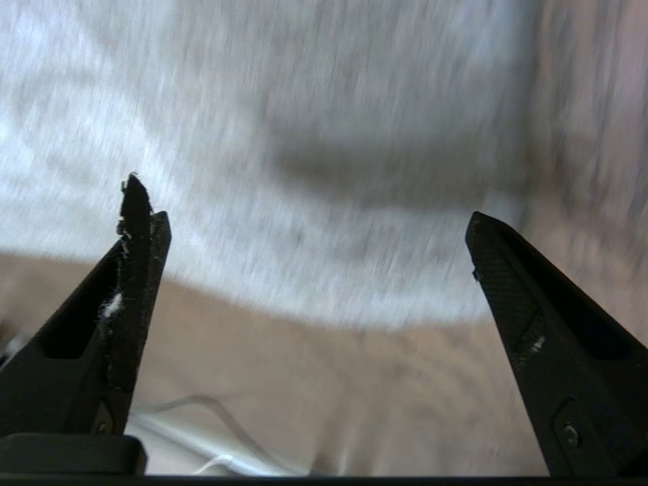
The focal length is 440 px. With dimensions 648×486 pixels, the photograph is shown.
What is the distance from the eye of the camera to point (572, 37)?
6.03 inches

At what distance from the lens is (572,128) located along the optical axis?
0.595 feet

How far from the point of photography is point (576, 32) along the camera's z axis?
0.497 feet

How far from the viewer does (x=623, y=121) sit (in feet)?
0.57

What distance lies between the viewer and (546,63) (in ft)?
0.53

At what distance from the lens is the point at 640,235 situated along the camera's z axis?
7.95 inches
